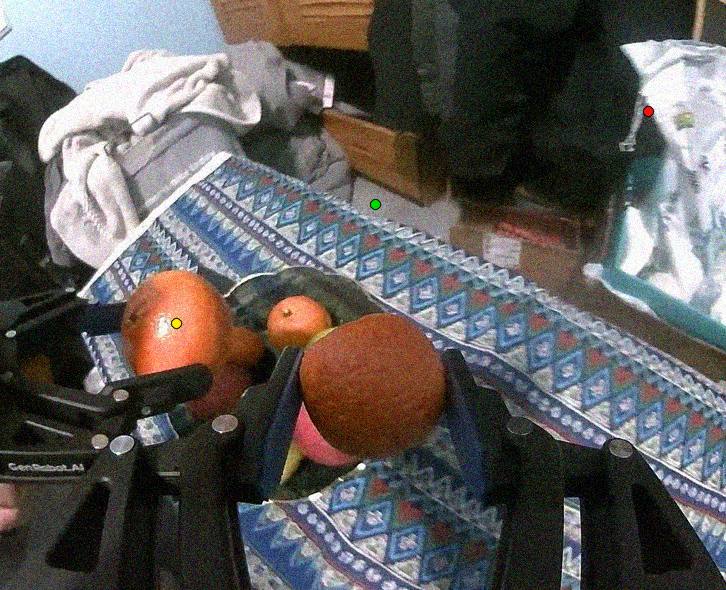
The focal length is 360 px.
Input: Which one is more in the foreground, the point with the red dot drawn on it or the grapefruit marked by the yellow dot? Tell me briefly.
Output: Closer: the grapefruit marked by the yellow dot
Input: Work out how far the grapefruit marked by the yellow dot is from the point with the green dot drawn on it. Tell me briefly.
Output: Straight line: 0.867 m.
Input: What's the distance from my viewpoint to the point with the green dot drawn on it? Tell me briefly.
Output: About 0.971 m from the camera.
